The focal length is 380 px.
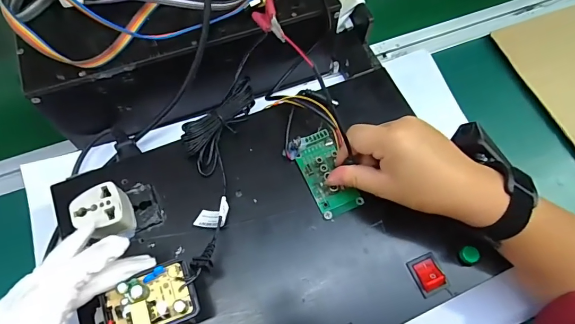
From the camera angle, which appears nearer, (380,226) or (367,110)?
(380,226)

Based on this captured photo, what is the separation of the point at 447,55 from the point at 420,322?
1.206ft

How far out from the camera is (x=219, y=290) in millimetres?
312

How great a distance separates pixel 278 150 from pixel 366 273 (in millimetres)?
136

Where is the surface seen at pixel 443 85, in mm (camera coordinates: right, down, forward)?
(192, -94, 465)

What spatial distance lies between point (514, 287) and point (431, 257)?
9.2cm

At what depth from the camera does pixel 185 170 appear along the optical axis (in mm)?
352

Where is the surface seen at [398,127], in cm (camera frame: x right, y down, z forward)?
(8.4, -2.6, 28.4)

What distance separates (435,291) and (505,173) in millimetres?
111

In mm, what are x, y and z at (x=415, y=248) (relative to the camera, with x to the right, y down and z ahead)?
(110, 75, 327)

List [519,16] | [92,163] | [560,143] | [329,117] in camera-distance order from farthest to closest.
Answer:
[519,16] > [560,143] > [92,163] > [329,117]

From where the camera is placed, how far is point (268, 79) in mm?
444

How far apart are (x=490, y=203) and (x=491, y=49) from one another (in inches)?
11.72

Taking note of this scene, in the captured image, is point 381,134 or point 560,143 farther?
point 560,143

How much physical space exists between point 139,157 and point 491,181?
305 millimetres

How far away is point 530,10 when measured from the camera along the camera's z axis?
532mm

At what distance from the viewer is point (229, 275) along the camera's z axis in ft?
1.037

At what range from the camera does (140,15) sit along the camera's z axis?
1.111 feet

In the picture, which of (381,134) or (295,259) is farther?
(295,259)

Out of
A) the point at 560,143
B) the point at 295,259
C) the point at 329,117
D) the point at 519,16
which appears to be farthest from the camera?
the point at 519,16

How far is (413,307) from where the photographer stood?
0.310 metres

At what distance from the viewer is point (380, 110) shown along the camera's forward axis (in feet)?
1.272

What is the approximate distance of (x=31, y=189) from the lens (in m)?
0.392
